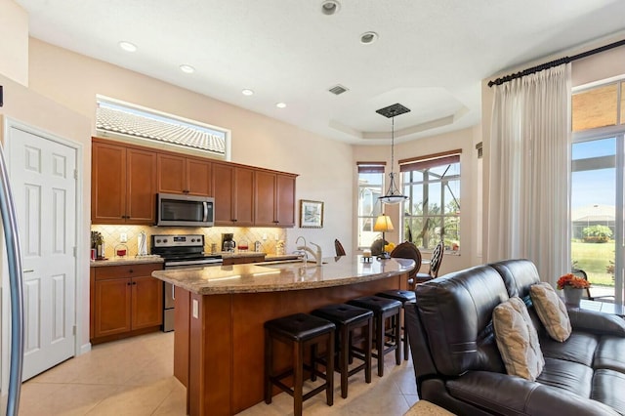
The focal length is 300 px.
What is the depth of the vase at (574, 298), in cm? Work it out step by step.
Endpoints: (573, 287), (573, 308)
Actual size ≈ 19.6 cm
Size in the image = 308 - 287 = 21 px
Distance from the camera = focal length × actual size / size in the image = 300 × 19.6 / 21 = 280.0 cm
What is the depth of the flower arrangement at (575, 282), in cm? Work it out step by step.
Endpoints: (556, 283), (589, 283)
Actual size ≈ 31.1 cm
Size in the image = 589 - 556 = 33 px
Distance from the camera = focal length × actual size / size in the image = 300 × 31.1 / 33 = 282.7 cm
